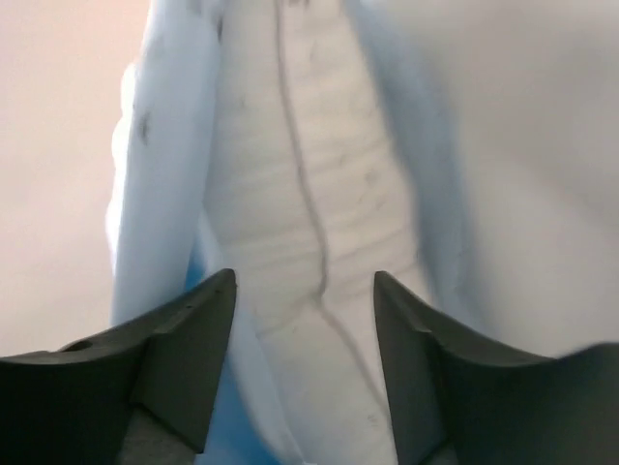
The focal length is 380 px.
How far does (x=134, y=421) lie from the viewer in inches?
2.67

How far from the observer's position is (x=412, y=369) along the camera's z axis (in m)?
0.084

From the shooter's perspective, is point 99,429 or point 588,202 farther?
point 588,202

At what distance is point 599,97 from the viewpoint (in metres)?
0.153

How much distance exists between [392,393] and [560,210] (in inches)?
4.90

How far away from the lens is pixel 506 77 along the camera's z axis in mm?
187

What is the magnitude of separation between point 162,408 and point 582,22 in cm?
20.1

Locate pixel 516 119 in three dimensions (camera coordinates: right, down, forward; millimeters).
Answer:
(98, -54, 186)

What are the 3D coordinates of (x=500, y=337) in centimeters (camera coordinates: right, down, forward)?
(10.4, 6.2, 21.6)

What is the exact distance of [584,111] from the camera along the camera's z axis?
15.8 centimetres

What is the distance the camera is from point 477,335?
0.085 m

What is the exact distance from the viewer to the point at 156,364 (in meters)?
0.076

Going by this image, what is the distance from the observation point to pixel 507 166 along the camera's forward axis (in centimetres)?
19.4

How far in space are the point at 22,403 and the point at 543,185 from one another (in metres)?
0.200

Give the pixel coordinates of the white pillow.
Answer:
(309,184)

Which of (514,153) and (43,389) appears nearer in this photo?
(43,389)

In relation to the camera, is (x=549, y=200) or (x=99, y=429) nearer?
(x=99, y=429)

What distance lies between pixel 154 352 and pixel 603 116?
182 millimetres
